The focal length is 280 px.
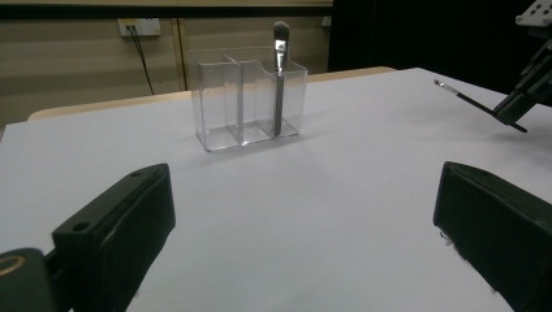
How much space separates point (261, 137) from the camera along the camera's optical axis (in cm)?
34.6

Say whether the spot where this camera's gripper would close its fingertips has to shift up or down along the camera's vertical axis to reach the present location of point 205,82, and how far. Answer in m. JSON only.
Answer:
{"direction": "up", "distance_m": 0.081}

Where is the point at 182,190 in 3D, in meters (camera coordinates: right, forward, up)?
(-0.089, 0.268, -0.033)

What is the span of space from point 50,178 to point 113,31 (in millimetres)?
1232

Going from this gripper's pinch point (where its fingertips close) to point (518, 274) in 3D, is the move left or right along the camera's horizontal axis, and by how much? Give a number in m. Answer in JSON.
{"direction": "right", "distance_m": 0.046}

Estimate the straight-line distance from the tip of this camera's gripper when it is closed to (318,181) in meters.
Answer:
0.181

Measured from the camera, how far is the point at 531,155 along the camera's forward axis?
35.7cm

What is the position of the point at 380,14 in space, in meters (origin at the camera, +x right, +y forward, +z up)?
(0.520, 1.402, 0.707)

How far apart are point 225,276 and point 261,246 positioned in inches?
1.38

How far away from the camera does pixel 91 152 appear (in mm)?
315

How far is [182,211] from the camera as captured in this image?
0.245 meters

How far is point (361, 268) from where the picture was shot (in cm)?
20.5

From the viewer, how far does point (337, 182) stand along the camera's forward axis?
29.0 cm

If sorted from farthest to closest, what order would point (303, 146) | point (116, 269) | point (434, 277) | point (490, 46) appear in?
point (490, 46)
point (303, 146)
point (434, 277)
point (116, 269)

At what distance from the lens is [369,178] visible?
11.78 inches

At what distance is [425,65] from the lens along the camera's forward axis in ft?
4.038

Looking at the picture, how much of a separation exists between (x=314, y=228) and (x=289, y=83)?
0.556 ft

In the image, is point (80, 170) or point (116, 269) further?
point (80, 170)

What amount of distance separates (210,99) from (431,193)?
0.802 ft

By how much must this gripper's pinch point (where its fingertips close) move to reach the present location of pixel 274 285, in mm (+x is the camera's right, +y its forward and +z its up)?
(-11, 76, -80)

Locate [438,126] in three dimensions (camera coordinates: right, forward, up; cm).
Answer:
(23.9, 41.7, 4.4)

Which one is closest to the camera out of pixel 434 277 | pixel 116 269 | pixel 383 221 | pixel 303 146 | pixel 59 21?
pixel 116 269

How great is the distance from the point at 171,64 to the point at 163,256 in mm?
1429

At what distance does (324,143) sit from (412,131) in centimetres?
13.8

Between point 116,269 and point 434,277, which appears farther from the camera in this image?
point 434,277

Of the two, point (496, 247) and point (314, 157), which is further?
point (314, 157)

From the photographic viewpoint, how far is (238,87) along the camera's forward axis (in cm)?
29.8
